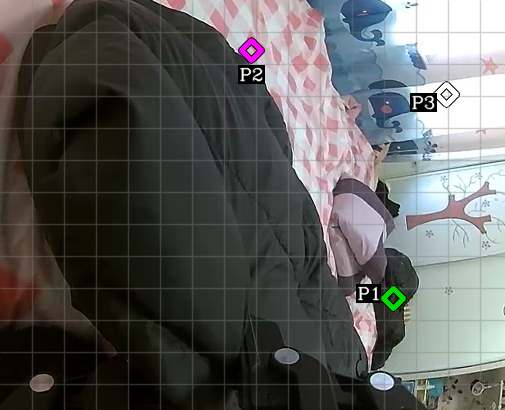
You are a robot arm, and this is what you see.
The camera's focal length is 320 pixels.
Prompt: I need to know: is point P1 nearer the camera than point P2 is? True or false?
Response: false

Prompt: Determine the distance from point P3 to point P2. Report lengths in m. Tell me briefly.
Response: Taking depth into account, point P3 and point P2 are 1.24 meters apart.

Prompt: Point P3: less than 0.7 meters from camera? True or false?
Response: false

